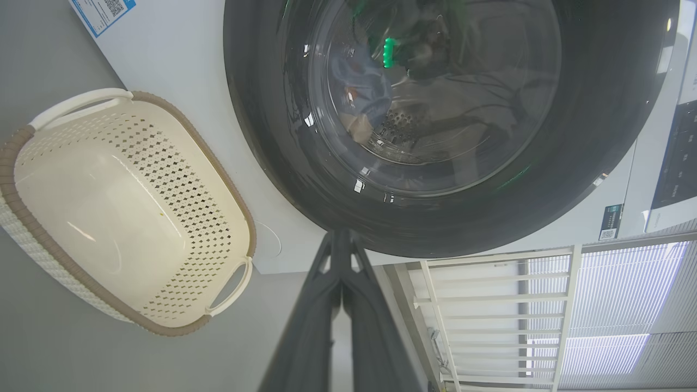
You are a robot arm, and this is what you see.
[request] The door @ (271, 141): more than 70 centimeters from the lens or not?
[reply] No
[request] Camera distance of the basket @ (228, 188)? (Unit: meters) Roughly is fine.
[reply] 0.42 meters
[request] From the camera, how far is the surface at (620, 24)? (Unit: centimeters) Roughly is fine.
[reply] 21 centimeters
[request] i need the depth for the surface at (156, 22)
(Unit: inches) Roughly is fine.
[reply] 13 inches
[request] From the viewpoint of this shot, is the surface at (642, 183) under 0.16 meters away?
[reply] No
